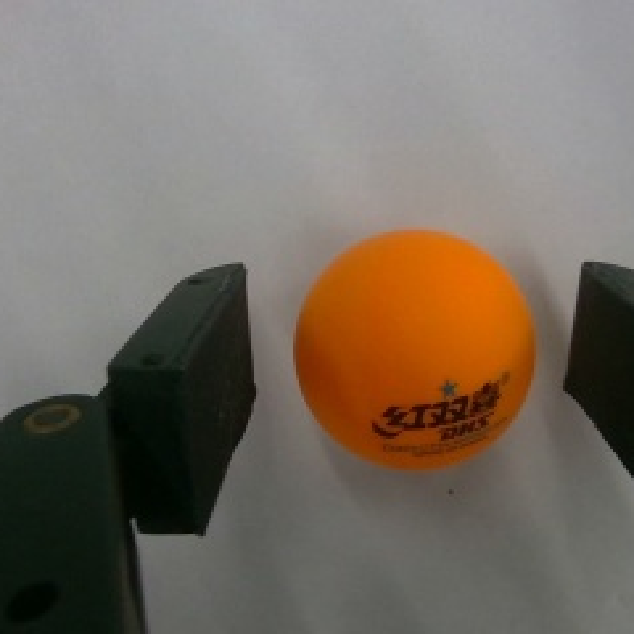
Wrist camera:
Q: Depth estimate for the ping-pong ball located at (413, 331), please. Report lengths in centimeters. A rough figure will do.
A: 8 cm
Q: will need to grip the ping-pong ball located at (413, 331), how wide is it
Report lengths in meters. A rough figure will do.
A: 0.03 m
